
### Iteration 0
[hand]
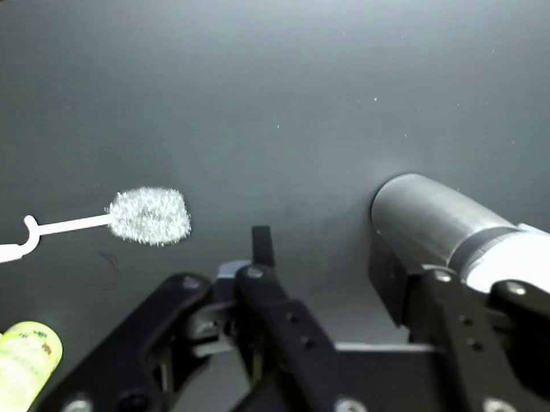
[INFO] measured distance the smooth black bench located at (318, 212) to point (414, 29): 24 centimeters
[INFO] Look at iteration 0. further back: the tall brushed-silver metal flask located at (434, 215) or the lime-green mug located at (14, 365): the lime-green mug
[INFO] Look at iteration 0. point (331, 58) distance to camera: 50 centimeters

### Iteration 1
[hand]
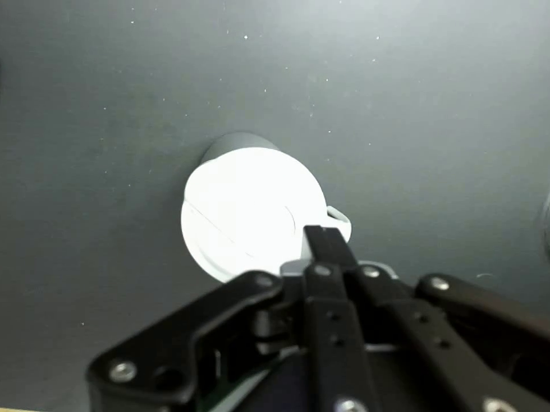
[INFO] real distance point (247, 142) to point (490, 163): 29 centimeters
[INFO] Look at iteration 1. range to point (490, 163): 52 centimeters
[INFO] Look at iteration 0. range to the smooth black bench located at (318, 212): 55 centimeters
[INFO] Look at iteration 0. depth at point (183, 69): 49 centimeters
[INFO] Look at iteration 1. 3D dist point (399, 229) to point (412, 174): 7 centimeters
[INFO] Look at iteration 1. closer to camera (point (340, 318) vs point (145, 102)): point (340, 318)
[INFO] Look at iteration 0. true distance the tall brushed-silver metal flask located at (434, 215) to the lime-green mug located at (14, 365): 51 centimeters
